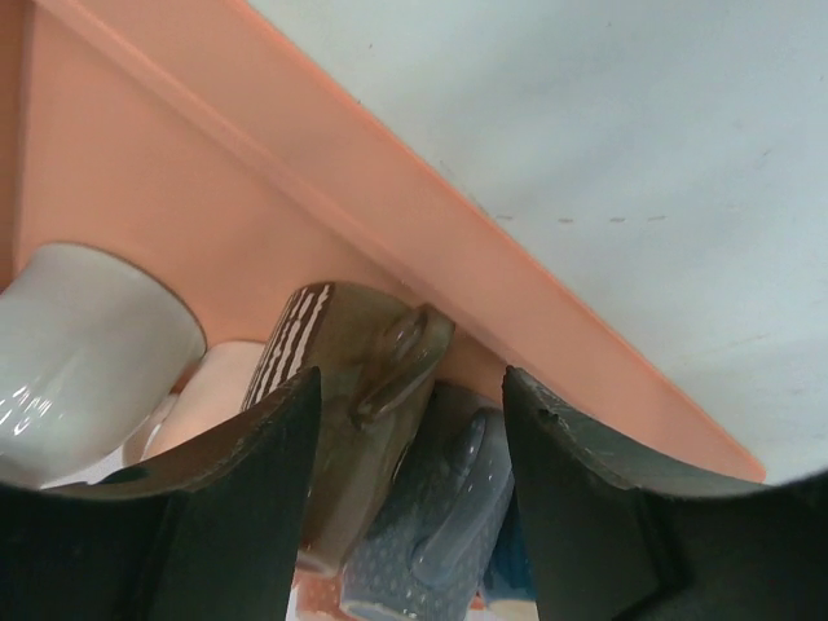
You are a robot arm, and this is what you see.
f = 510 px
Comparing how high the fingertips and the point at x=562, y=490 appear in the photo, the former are higher.
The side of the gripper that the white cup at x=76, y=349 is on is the left.
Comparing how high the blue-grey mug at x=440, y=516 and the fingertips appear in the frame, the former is lower.
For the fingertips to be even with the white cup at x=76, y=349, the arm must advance 1.1 inches.
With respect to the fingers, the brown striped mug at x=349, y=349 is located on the left.
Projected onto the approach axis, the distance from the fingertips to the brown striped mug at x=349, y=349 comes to 0.6 inches.
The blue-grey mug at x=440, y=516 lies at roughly 7.2 inches from the camera.
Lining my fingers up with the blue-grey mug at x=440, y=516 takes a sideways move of 0.4 inches right.
